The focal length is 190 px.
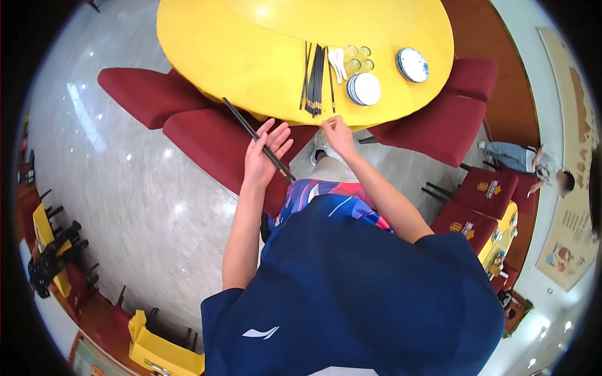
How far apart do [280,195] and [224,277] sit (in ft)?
0.859

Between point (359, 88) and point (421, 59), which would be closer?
point (359, 88)

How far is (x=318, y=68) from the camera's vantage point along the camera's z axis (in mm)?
577

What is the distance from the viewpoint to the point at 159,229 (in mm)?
1311

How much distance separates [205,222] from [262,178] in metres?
1.232

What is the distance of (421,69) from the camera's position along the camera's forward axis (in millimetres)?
604

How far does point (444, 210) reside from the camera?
1467 mm

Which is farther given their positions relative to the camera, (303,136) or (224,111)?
(303,136)

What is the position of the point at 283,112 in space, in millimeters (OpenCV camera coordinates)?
(-94, -267, 603)

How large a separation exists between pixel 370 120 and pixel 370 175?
0.348 meters

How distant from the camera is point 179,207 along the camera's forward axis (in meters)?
1.307

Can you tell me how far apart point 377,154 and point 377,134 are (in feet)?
1.681

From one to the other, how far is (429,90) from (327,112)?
0.537 m

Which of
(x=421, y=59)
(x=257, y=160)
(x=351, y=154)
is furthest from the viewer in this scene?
(x=421, y=59)

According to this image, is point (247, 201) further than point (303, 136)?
No

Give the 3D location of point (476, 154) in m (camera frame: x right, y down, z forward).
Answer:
(2.209, -0.507, 1.830)

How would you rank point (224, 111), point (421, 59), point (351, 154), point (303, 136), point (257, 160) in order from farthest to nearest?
point (303, 136) → point (421, 59) → point (224, 111) → point (351, 154) → point (257, 160)

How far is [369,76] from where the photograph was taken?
1.760ft

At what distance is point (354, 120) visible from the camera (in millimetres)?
664

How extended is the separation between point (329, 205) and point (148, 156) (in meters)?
1.582

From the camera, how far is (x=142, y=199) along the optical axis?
3.973 ft

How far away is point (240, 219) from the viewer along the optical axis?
1.326 feet

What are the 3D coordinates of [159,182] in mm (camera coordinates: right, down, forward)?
(-1244, -79, 1219)
